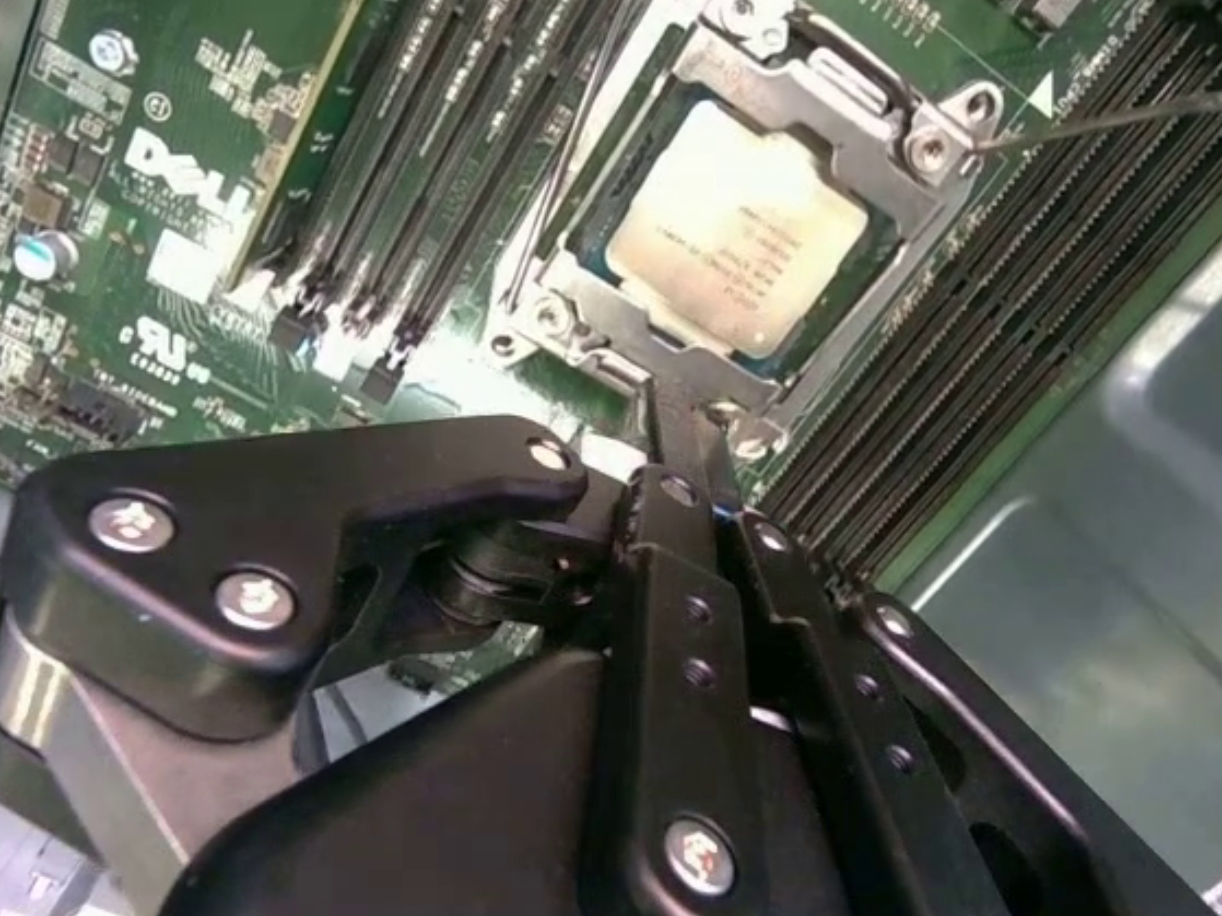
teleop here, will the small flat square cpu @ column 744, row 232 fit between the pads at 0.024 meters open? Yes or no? no
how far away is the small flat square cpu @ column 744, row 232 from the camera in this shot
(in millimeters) 177 millimeters
